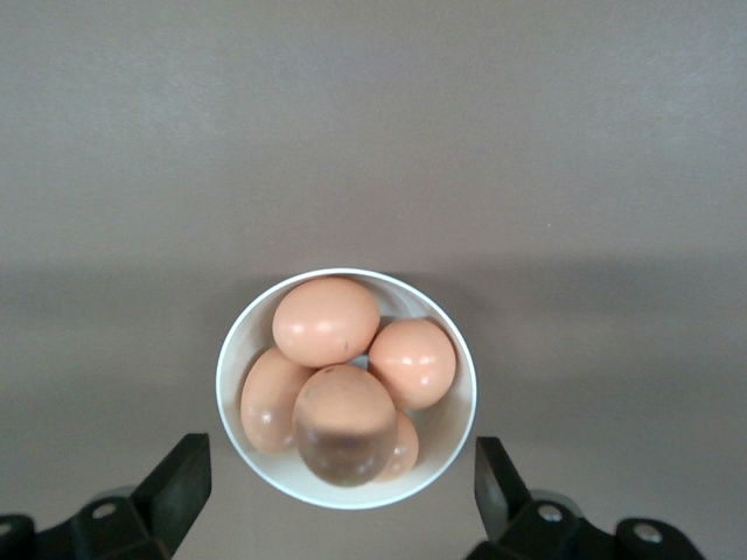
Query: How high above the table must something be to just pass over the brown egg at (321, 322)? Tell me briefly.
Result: It reaches 5 centimetres.
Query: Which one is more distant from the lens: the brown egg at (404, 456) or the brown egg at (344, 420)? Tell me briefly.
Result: Looks like the brown egg at (404, 456).
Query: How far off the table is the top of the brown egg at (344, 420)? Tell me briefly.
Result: Its top is 8 centimetres up.
